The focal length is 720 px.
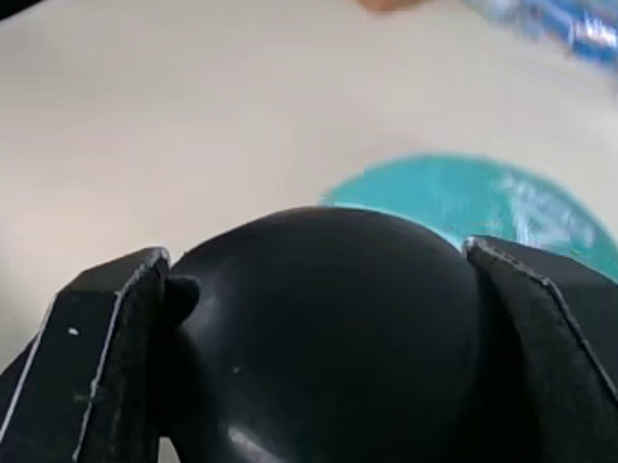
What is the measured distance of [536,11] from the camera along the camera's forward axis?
67.2cm

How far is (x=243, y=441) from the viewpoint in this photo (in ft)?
0.25

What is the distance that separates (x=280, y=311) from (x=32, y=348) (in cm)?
2.8

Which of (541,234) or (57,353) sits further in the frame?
(541,234)

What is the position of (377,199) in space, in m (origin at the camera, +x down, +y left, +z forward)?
(-0.015, -0.031, 0.342)

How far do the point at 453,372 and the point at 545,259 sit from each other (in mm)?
18

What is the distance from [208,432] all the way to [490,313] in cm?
3.5

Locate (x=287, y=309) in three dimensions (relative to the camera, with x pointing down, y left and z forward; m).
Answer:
(0.009, 0.003, 0.083)

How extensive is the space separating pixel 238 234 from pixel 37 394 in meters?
0.04

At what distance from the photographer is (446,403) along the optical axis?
0.08 meters

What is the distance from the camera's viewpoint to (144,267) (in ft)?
0.28

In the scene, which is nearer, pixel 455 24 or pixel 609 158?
pixel 609 158

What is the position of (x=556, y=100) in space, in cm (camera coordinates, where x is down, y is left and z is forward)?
(-11.0, -20.4, 61.7)

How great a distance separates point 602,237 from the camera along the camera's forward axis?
0.34 metres

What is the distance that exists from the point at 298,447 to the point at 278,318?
0.58 inches

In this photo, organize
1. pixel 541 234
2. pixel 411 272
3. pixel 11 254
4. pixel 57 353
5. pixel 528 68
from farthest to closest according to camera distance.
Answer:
pixel 528 68
pixel 11 254
pixel 541 234
pixel 411 272
pixel 57 353

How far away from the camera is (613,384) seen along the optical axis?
6.4 cm

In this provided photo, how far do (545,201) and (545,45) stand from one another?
1.264 ft

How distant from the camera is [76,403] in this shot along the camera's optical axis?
6.2 cm

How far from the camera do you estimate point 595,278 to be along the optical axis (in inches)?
3.13

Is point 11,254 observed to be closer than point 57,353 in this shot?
No

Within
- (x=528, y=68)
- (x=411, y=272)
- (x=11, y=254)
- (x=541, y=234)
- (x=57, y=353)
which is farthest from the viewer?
(x=528, y=68)

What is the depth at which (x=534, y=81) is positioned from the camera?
0.64 metres
